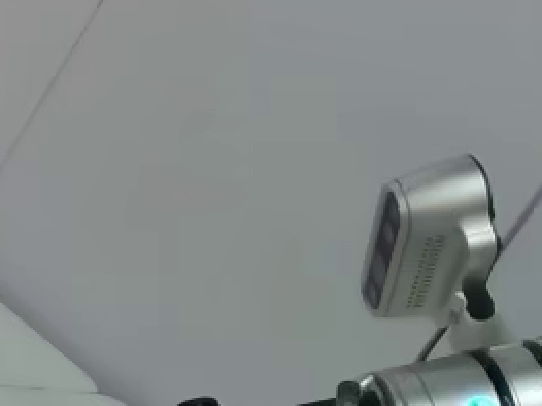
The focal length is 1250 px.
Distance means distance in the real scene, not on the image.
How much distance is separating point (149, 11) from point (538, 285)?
0.36 m

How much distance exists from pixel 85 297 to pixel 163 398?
0.10m

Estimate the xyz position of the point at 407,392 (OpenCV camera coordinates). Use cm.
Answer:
(5.6, 7.9, 52.5)

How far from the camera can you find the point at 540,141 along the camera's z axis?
87.8 cm

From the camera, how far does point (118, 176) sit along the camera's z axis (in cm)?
98.5

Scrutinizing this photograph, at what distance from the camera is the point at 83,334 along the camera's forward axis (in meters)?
0.97

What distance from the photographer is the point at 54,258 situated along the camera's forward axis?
99.4 centimetres

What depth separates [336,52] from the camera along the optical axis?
93.5cm

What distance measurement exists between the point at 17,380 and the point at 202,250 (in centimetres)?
19.0

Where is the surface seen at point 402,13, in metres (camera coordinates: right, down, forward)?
(0.091, -0.133, 0.922)

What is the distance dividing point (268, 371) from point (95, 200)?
0.20 m

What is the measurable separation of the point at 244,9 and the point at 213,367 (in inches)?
10.66

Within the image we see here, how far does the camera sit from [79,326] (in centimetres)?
97.7

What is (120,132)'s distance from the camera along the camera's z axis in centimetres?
98.9

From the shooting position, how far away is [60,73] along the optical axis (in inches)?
39.95

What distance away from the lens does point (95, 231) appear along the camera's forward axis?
985 millimetres

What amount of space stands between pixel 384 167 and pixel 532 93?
109mm

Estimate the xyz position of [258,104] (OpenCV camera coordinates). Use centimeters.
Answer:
(-1.0, -7.4, 95.2)
